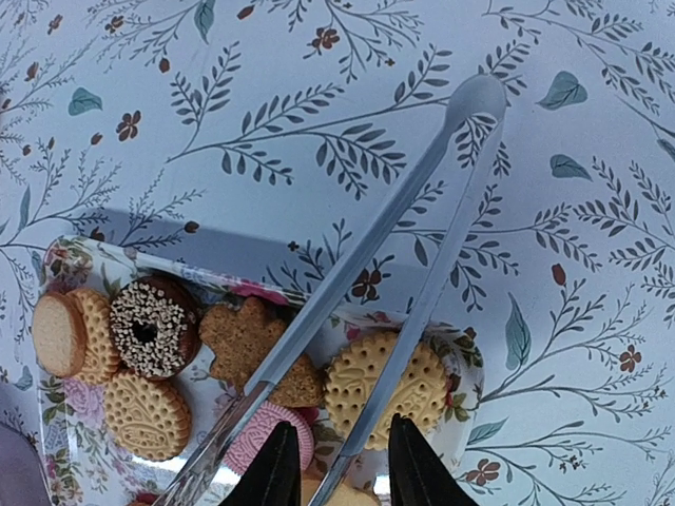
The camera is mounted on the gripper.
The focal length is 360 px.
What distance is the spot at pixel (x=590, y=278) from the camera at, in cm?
13.4 cm
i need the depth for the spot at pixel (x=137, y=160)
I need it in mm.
154 mm
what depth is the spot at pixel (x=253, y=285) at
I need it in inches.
5.1 in
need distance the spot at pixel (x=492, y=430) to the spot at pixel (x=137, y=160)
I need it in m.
0.209 m
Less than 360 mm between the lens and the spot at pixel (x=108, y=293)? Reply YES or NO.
YES
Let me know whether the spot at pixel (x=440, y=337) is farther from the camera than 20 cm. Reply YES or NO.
NO
